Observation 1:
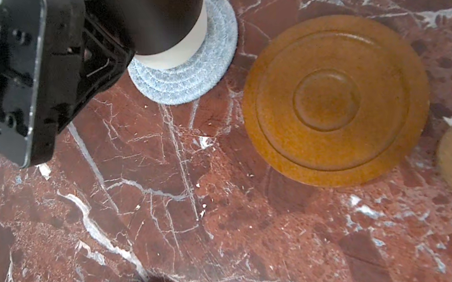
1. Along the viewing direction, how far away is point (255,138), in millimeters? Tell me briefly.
It's roughly 244 millimetres from the lens.
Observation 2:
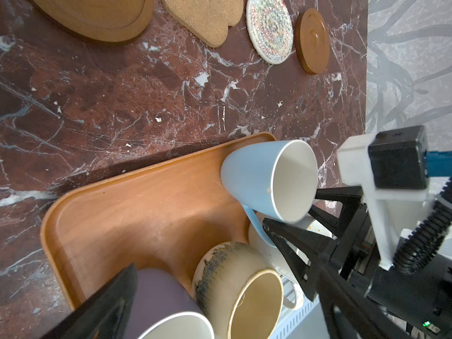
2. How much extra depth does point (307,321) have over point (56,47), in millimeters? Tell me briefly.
About 280 millimetres.
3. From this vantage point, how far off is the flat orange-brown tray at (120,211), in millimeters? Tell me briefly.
198 millimetres or so.
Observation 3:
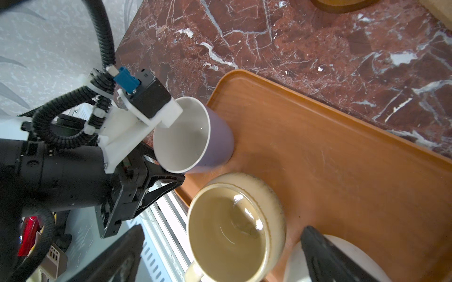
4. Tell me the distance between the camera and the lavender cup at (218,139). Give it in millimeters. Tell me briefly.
About 196 millimetres from the camera.
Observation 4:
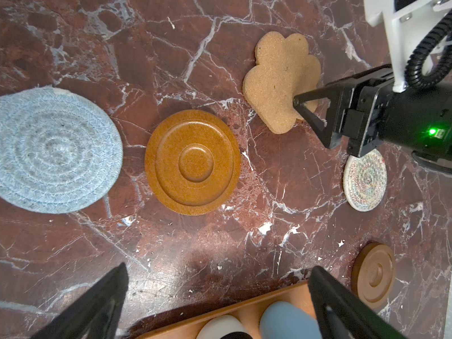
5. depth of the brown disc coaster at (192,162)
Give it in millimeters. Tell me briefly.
Approximately 214 millimetres.
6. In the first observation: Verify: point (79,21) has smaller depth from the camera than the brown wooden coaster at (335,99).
yes
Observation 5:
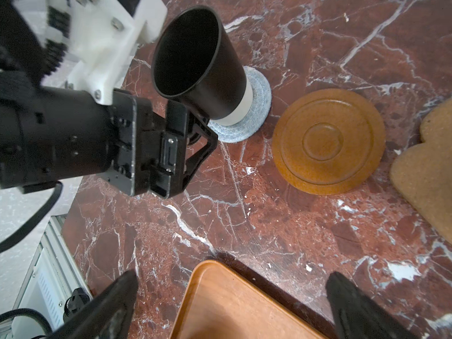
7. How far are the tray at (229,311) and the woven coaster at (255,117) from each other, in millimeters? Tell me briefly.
Around 230 millimetres, point to point.
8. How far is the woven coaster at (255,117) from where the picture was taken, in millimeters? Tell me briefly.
I'd estimate 254 millimetres.
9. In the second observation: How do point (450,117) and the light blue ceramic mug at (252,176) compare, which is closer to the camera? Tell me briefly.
Going with the light blue ceramic mug at (252,176).
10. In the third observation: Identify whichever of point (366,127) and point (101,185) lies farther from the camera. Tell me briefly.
Point (366,127) is deeper.
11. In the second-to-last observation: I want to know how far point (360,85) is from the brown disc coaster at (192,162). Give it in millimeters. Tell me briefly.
Roughly 180 millimetres in a straight line.
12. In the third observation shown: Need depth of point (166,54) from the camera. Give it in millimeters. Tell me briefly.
I'd estimate 359 millimetres.
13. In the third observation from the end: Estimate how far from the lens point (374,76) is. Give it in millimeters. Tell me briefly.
187 millimetres, roughly.
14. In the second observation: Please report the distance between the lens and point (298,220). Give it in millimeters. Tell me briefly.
Close to 207 millimetres.
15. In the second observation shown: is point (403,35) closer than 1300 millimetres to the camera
yes
